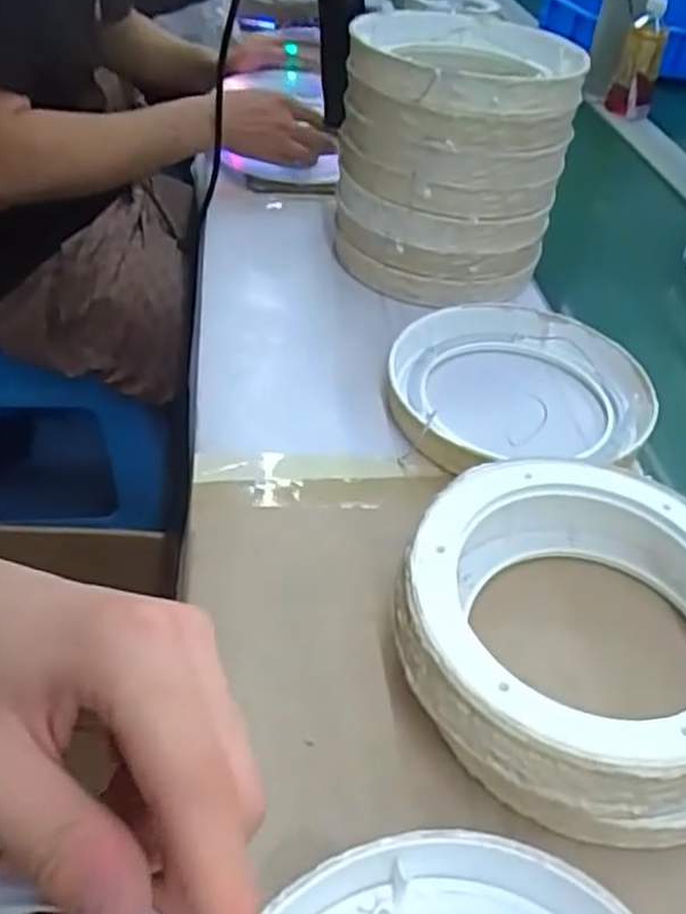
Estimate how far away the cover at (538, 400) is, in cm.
65.8
